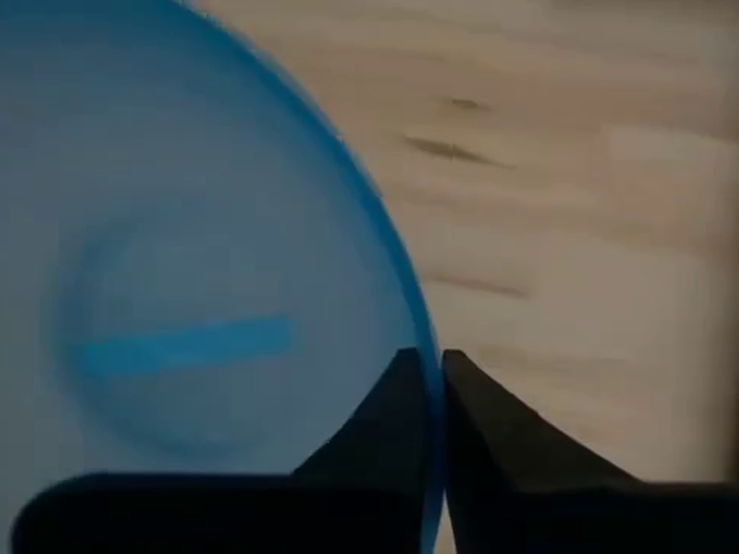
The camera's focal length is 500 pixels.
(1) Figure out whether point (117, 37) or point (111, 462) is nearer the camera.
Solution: Point (117, 37).
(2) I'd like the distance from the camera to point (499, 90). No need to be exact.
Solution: 20 cm.
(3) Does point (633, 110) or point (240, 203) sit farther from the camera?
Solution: Point (633, 110).
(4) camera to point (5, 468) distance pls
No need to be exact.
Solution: 14 cm.
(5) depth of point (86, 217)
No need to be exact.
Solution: 14 cm.
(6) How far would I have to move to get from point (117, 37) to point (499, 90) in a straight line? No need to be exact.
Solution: 14 cm.
